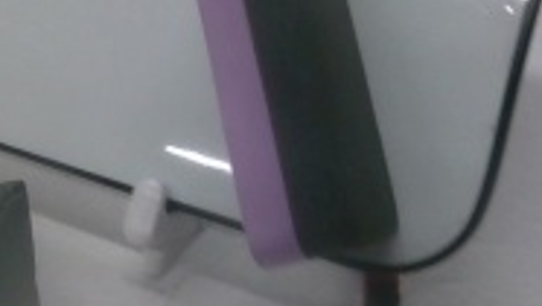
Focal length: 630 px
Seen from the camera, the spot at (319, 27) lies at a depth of 15.8 cm.
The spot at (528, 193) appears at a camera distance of 24.5 cm.
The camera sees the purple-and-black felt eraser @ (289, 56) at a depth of 15.4 cm.
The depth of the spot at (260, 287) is 22.0 cm.
